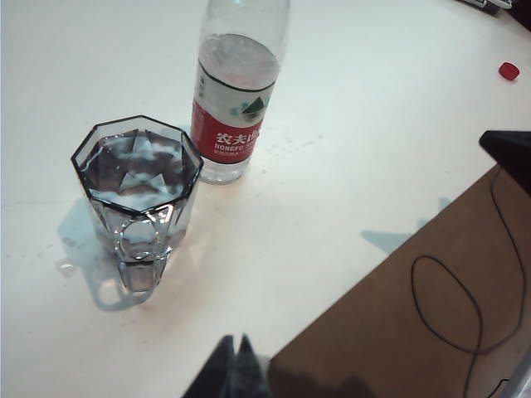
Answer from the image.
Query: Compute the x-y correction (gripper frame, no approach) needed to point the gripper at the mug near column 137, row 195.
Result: left: 81 mm and down: 38 mm
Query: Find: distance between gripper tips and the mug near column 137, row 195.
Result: around 178 mm
